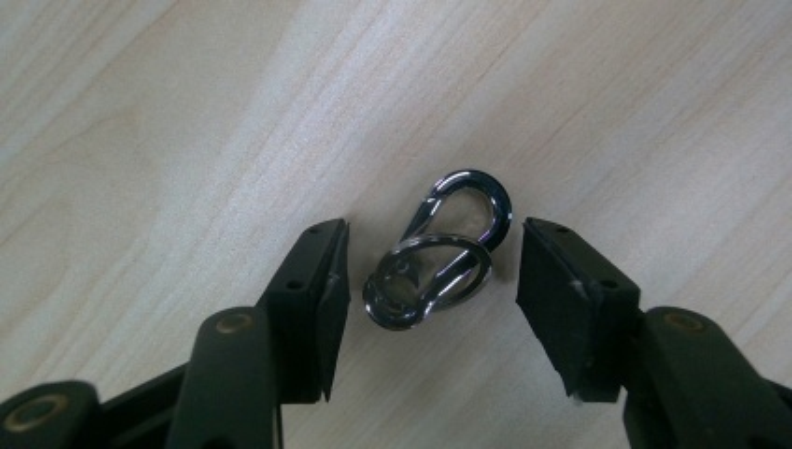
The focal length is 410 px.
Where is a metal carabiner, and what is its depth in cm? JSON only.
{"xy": [438, 251], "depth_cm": 9.7}
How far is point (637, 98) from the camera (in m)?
0.110
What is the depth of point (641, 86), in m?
0.110
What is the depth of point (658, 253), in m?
0.117
